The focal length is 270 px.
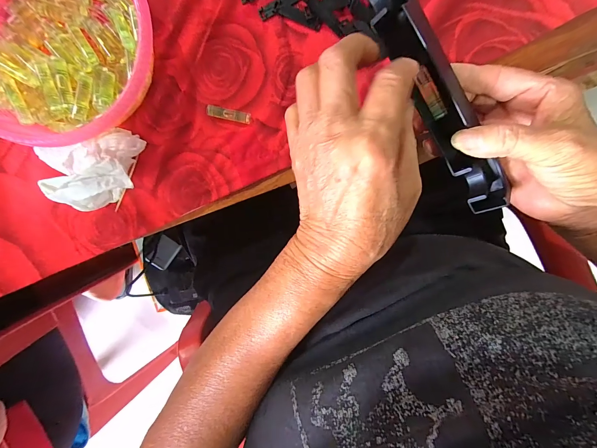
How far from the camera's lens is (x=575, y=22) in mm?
260

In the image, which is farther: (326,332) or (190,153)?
(190,153)

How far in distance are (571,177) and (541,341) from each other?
0.344 ft

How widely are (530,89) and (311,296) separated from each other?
8.19 inches

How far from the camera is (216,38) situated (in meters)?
0.258

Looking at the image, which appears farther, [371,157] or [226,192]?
[226,192]

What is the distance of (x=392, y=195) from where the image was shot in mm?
163

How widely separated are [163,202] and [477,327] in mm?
274

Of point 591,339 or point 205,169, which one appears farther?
point 205,169

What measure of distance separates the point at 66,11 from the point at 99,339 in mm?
782

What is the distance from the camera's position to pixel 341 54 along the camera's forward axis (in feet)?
0.498

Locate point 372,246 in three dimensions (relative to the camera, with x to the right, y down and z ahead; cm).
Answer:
(4.7, 1.4, 17.2)

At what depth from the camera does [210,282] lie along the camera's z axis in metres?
0.362

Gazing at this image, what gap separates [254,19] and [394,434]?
340mm

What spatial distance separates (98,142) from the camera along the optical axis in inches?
9.65

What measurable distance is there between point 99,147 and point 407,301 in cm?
28.9

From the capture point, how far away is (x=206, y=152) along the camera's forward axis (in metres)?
0.269

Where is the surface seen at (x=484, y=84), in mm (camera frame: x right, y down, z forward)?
(136, -102, 200)

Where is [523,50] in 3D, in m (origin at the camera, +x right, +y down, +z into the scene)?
(0.217, -0.168, 0.265)

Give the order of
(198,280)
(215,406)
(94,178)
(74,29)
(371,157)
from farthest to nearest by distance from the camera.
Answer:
(198,280)
(74,29)
(94,178)
(215,406)
(371,157)

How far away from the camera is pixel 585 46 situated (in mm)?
270

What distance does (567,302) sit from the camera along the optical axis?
16.5 centimetres

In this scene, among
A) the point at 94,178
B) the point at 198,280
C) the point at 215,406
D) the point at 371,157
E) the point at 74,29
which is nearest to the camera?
the point at 371,157
